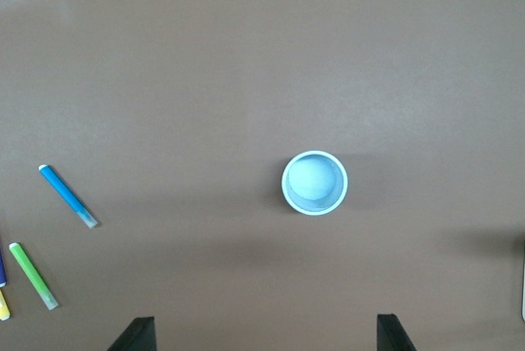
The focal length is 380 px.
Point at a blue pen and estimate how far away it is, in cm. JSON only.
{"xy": [47, 170], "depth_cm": 62.3}
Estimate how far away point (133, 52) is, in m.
0.604
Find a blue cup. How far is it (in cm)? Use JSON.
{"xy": [313, 184], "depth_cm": 60.6}
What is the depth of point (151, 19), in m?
0.597
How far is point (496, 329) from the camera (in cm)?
62.5
